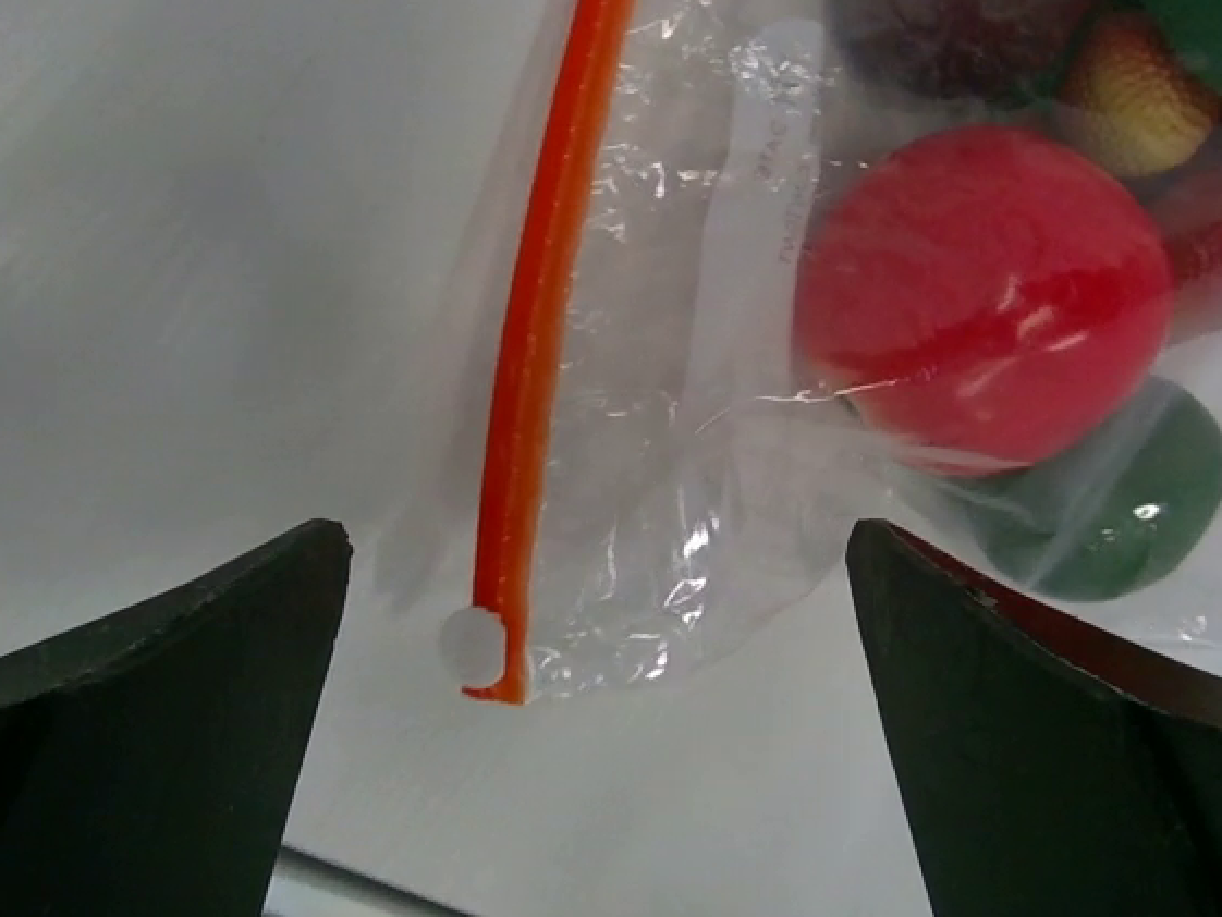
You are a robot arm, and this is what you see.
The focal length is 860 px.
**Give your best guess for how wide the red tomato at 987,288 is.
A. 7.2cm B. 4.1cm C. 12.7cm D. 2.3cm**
A

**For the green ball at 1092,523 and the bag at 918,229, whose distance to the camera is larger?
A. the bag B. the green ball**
B

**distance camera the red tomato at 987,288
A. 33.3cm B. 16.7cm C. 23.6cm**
B

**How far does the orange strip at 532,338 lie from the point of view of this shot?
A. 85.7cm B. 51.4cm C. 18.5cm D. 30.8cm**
C

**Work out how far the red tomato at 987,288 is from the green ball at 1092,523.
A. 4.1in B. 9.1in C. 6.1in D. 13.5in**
A

